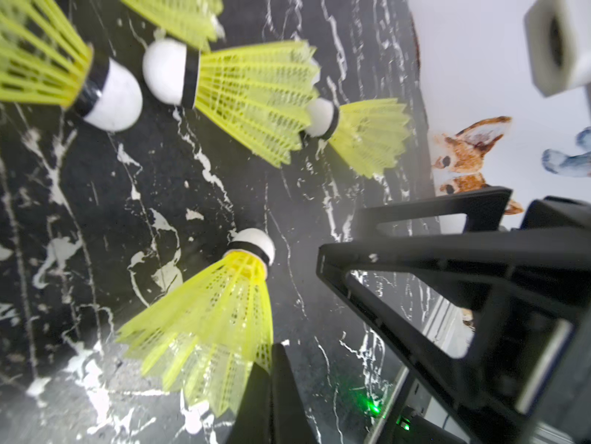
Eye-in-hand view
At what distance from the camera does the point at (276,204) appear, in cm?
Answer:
18.0 centimeters
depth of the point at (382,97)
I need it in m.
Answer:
0.299 meters
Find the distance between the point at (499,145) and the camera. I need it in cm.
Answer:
39.9 centimeters
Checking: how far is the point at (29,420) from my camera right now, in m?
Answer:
0.088 meters
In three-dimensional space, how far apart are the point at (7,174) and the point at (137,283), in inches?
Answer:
2.5 inches
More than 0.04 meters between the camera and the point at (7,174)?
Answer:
Yes
